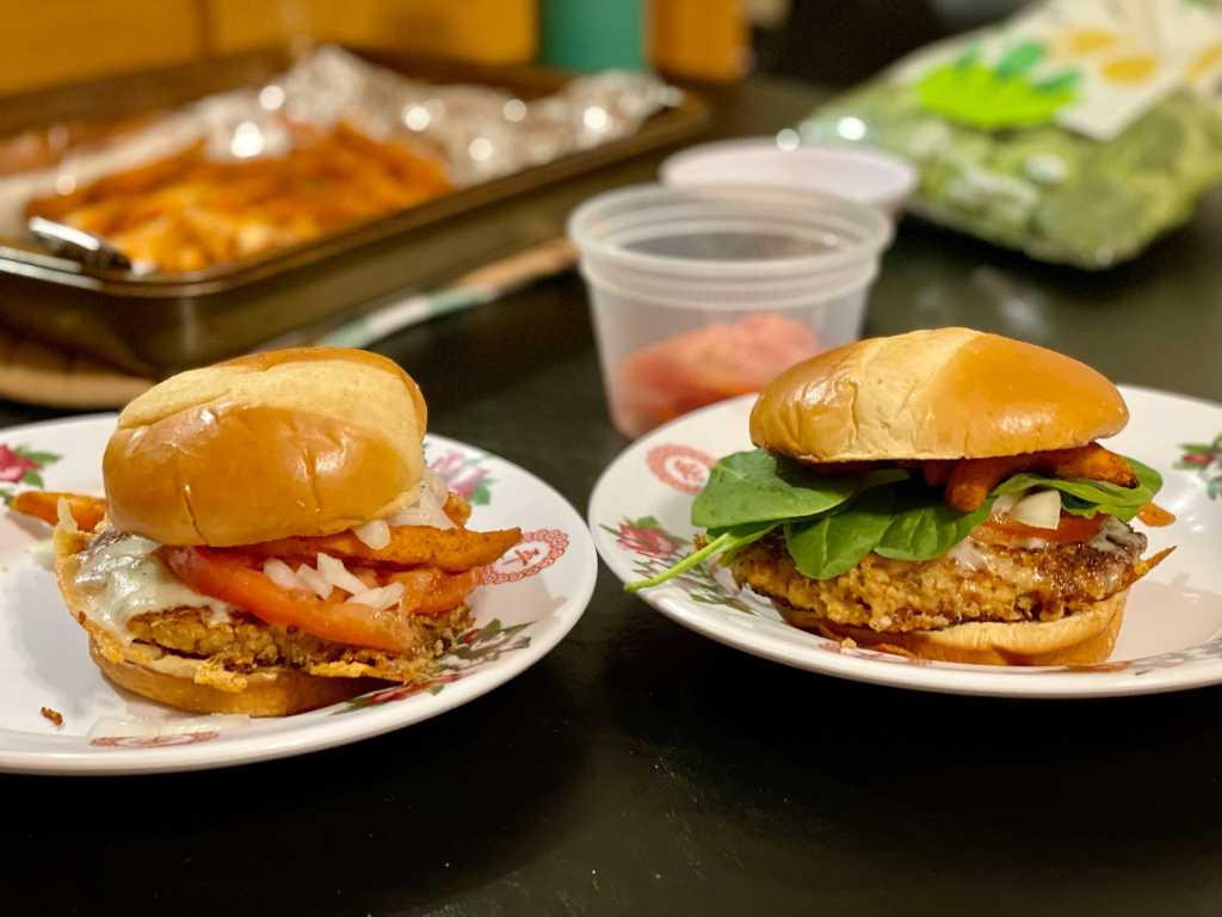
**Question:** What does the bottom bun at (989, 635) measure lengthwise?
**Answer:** About 0.090 metres

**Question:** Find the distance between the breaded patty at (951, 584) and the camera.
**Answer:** About 0.593 metres

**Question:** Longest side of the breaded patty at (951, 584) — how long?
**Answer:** About 0.115 metres

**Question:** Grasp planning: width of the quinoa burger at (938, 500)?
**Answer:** About 0.127 metres

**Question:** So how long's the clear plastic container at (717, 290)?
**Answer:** About 0.113 metres

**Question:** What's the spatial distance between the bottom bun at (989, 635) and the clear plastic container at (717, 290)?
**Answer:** About 0.232 metres

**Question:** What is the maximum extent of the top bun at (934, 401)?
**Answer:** About 0.101 metres

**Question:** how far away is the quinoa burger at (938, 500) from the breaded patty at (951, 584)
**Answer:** About 0.025 metres

